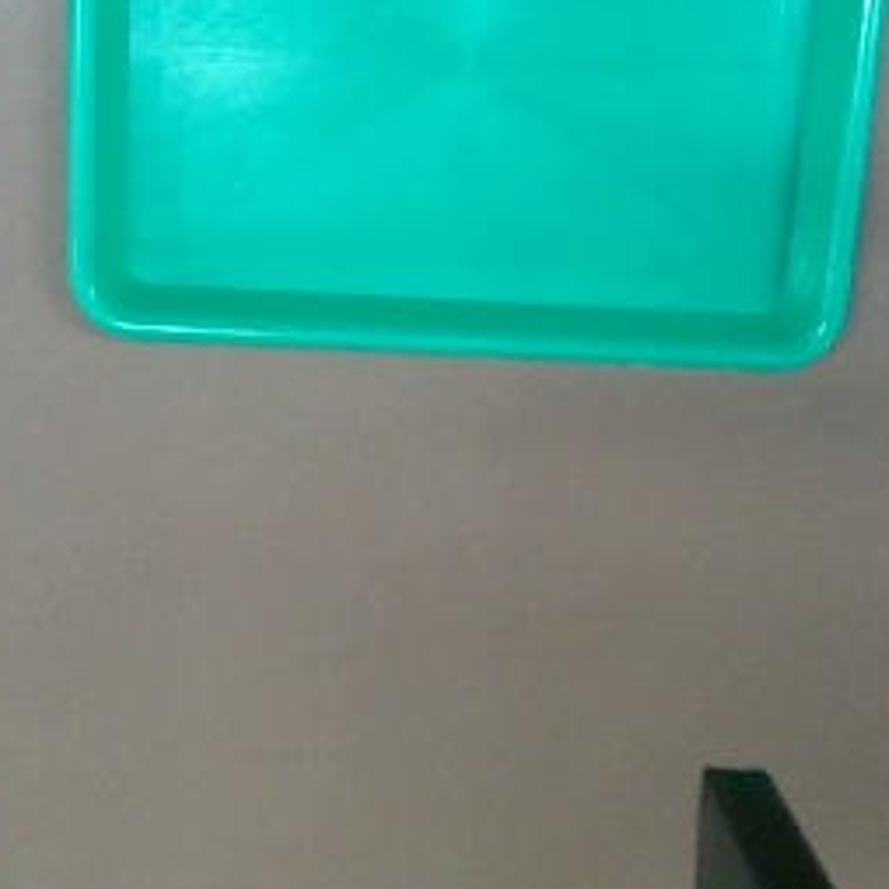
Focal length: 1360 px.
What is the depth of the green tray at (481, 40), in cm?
56.6
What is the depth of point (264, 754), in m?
0.665
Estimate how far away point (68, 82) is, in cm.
58.9
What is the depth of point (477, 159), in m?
0.598
